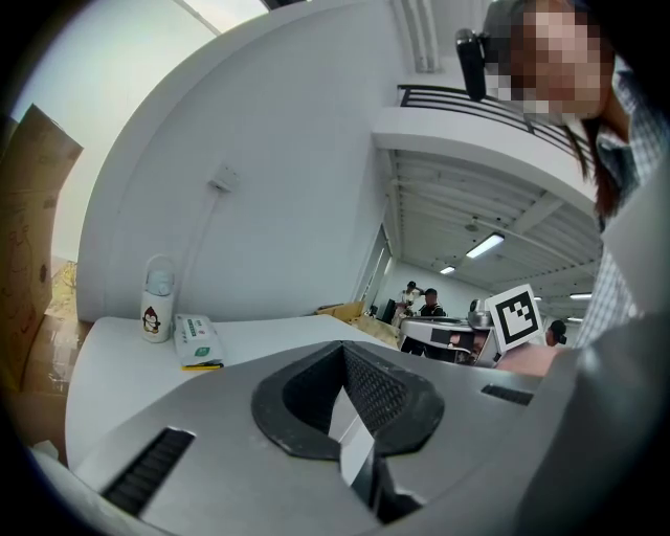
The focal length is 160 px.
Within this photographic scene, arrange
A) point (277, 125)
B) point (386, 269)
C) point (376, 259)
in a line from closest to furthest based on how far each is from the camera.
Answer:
point (277, 125)
point (376, 259)
point (386, 269)

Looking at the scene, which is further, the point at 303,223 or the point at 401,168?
the point at 401,168

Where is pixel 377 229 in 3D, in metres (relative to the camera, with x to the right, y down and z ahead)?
(0.582, -0.557, 2.217)

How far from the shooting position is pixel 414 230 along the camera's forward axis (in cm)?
333.0

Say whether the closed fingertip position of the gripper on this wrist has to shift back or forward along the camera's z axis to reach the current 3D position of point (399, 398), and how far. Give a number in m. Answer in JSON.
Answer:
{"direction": "back", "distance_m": 0.054}

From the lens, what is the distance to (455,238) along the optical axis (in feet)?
9.033

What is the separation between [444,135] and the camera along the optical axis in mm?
935

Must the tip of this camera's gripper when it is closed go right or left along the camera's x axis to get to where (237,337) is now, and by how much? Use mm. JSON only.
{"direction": "left", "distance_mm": 341}

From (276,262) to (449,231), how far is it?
10.489 ft

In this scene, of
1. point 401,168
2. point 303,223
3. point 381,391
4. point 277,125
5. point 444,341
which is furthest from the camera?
point 401,168

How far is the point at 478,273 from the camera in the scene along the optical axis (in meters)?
3.728

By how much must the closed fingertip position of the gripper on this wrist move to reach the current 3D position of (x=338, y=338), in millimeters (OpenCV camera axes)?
(0, 299, 642)

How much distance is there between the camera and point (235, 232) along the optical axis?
1.812 feet

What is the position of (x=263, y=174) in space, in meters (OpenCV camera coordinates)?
(-0.304, -0.388, 0.563)

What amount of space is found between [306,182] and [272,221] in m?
0.292

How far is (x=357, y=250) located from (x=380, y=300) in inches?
141.81

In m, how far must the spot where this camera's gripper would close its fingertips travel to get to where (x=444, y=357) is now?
0.187

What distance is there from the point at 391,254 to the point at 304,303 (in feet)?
13.288

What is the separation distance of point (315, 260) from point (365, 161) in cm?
101.5

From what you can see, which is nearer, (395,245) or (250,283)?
(250,283)

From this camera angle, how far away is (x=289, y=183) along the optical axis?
69.5 cm

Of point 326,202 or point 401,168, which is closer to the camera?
point 326,202

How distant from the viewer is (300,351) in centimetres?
9.3

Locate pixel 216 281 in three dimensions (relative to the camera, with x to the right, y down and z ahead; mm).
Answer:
(-477, 51, 537)

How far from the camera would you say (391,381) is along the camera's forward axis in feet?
0.210

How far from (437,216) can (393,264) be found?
269.9 centimetres

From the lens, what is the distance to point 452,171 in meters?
1.445
